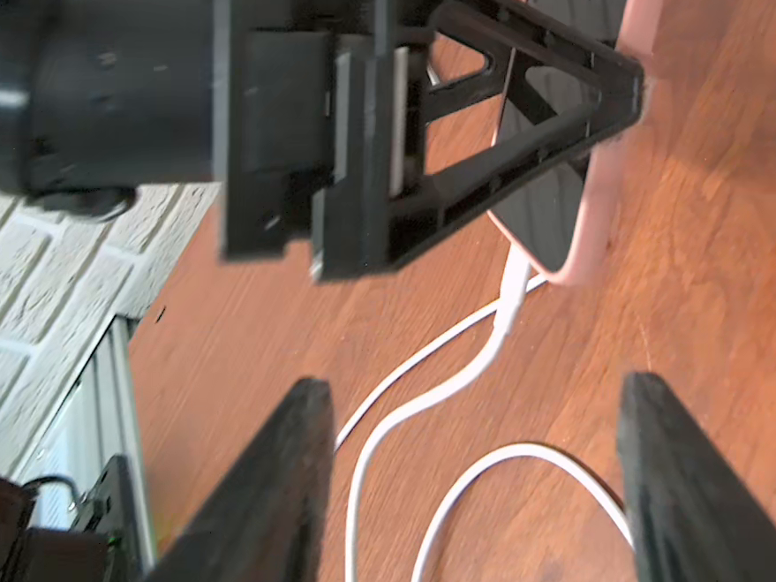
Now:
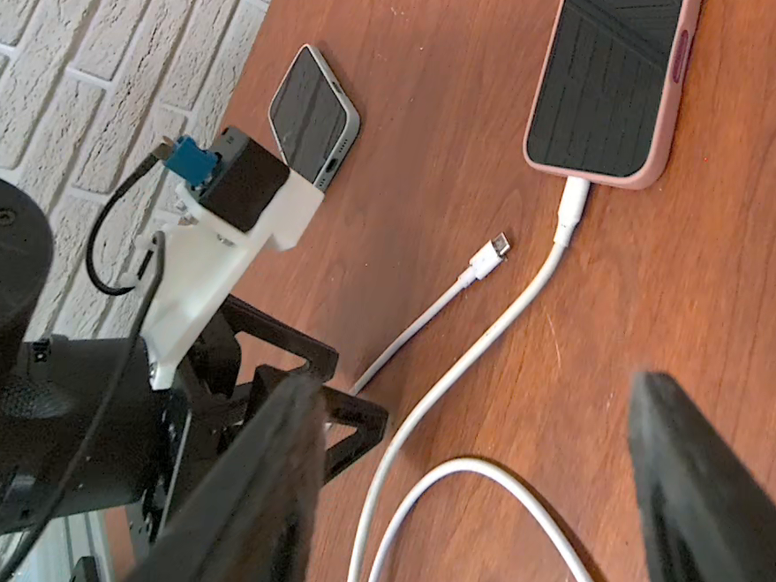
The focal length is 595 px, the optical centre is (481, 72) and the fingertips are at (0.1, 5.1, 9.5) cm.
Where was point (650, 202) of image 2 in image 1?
[767, 236]
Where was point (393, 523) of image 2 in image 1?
[449, 495]
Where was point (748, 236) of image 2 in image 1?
out of view
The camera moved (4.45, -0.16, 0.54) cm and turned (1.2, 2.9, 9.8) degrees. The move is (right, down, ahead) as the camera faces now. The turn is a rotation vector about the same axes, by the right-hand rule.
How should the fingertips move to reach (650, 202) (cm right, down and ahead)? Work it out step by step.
Match in image 1: (767, 236)
Lens distortion: small
Without the rotation = (767, 236) rotated by (-1.2, -2.9, -9.8) degrees = (756, 198)
Shift in x = 756 - 650 = 106 px
Pixels from centre = 756 - 481 = 275 px
Depth = (focal length * move right - pixels from centre * move ahead) / shift = (595 * 4.45 - 275 * 0.54) / 106 = (2647.75 - 148.5) / 106 = 2499.25 / 106 = 23.6 cm
Right of the camera ~ 6.7 cm
Down from the camera ~ 4.8 cm
Offset = (right, down, depth) - fingertips = (6.7, 4.8, 23.6) - (0.1, 5.1, 9.5) = (6.6, -0.3, 14.1) cm
Is that point where the fingertips would close? no
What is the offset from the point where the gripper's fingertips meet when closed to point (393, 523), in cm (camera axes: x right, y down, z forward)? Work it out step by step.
Match in image 1: (449, 495)
Lens distortion: small
Without the rotation = (449, 495) rotated by (-1.2, -2.9, -9.8) degrees = (493, 516)
Shift in x = 493 - 393 = 100 px
Pixels from centre = 493 - 481 = 12 px
Depth = (focal length * move right - pixels from centre * move ahead) / shift = (595 * 4.45 - 12 * 0.54) / 100 = (2647.75 - 6.48) / 100 = 2641.27 / 100 = 26.4 cm
Right of the camera ~ -3.9 cm
Down from the camera ~ 18.7 cm
Offset = (right, down, depth) - fingertips = (-3.9, 18.7, 26.4) - (0.1, 5.1, 9.5) = (-4.0, 13.6, 16.9) cm
Is that point where the fingertips would close? no
